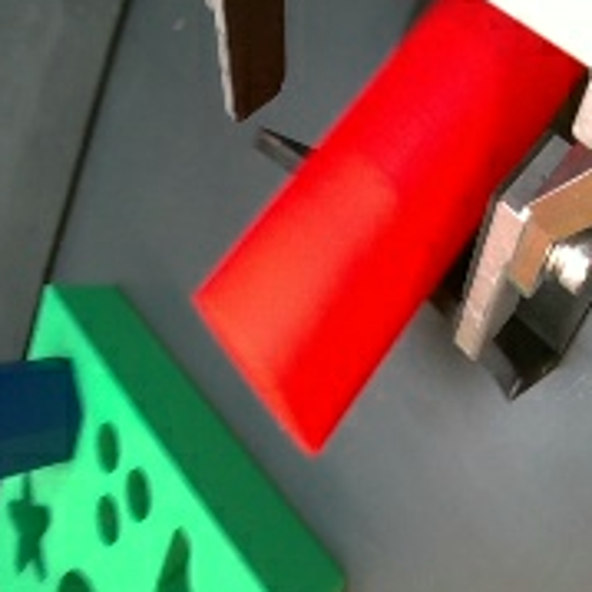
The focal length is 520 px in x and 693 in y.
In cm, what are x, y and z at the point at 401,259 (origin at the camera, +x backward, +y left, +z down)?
(-14.1, -2.9, -0.7)

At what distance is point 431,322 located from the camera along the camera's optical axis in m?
0.240

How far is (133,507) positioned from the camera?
29.5 centimetres

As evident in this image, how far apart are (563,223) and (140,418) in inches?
9.43

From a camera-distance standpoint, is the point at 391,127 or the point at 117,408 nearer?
the point at 391,127

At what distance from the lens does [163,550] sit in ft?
0.904

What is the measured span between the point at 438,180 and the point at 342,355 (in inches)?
1.81

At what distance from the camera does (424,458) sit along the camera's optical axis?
242 mm

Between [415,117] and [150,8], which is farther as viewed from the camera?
[150,8]

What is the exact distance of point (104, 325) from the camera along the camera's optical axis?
33.6 cm

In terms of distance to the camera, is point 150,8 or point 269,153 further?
point 150,8

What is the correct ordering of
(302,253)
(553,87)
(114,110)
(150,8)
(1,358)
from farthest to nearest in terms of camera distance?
(1,358) → (114,110) → (150,8) → (553,87) → (302,253)

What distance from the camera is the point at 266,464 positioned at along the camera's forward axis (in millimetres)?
298

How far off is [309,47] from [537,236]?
20.2cm

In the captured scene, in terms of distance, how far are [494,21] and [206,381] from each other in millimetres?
233

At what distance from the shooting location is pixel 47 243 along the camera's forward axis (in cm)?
41.7

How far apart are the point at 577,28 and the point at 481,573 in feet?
0.671

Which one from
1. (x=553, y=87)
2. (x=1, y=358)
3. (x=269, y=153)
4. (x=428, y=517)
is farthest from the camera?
(x=1, y=358)

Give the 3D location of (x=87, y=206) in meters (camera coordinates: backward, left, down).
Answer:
(-0.401, 0.158, -0.051)

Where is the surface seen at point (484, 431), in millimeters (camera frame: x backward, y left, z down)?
(-225, -84, 45)

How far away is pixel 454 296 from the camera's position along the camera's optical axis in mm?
176

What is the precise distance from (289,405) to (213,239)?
20.2 centimetres

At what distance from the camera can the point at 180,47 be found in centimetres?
34.1
